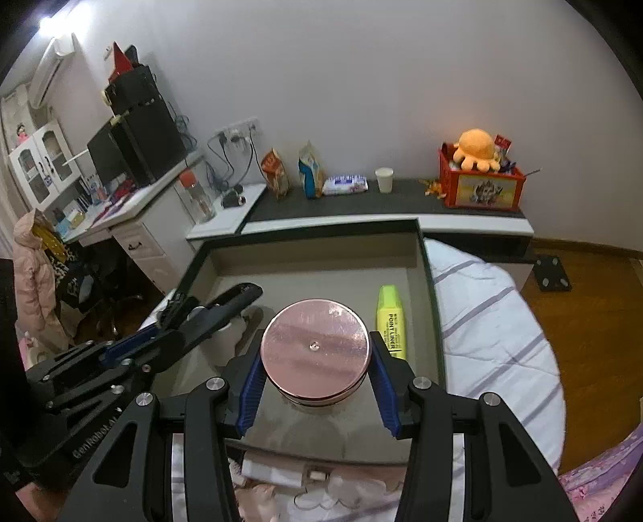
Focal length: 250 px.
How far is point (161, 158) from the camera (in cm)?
88.5
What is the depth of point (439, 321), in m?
0.168
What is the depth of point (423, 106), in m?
0.751
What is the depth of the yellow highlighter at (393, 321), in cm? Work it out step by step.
True size: about 2.6 cm
Edges: (376, 323), (404, 321)
Size in pixels = sqrt((404 - 376)^2 + (323 - 321)^2) = 28 px
Depth = focal length * true size / size in pixels = 250 * 2.6 / 28 = 23.2 cm
